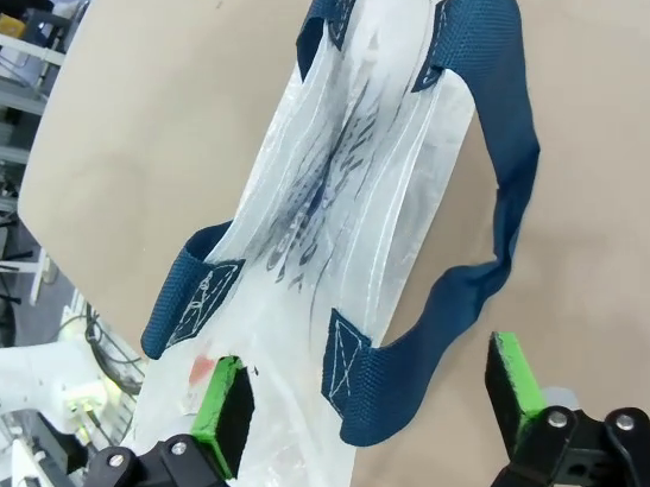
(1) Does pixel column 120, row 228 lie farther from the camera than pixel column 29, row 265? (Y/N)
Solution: N
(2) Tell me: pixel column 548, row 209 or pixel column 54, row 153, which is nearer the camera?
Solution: Pixel column 548, row 209
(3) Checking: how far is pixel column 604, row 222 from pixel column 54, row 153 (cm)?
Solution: 70.1 cm
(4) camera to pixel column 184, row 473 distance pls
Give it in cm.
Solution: 8.7 cm
